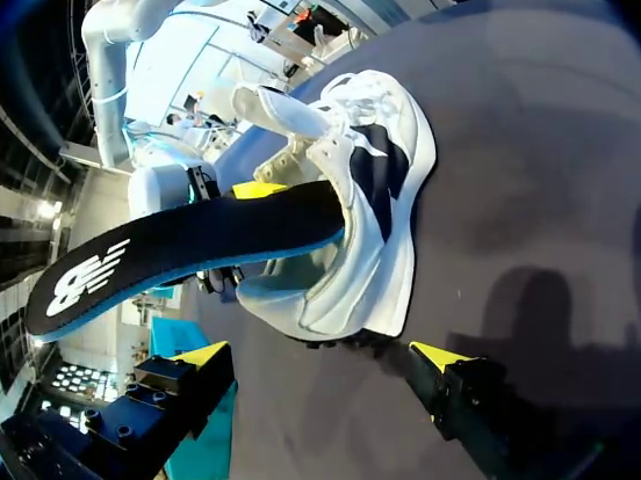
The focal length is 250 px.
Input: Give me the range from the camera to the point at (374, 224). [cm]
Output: Roughly 15.8 centimeters.
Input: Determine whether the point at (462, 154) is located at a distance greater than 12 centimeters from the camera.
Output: yep
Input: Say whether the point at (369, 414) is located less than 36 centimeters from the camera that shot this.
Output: yep
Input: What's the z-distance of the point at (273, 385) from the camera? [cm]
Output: Approximately 28.9 centimeters.
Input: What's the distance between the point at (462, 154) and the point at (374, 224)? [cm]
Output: ~11.3 centimeters
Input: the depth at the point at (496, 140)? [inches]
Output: Roughly 6.1 inches from the viewpoint.
